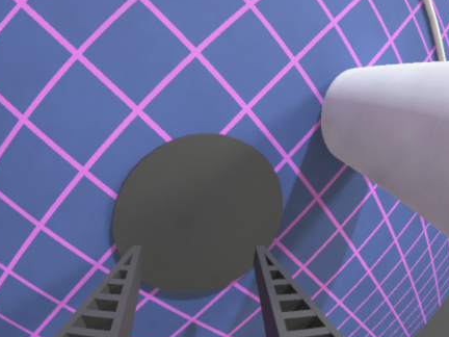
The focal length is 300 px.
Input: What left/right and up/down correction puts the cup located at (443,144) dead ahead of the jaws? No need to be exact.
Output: right: 0.08 metres, up: 0.07 metres
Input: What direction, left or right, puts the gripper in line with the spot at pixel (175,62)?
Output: left
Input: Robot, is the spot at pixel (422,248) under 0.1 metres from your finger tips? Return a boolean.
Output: false
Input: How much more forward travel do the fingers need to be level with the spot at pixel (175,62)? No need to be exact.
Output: ~0.03 metres
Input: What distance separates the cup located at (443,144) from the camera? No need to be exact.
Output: ~0.08 metres
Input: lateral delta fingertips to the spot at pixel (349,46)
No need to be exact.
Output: right: 0.09 metres
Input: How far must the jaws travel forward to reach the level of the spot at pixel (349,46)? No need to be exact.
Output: ~0.06 metres
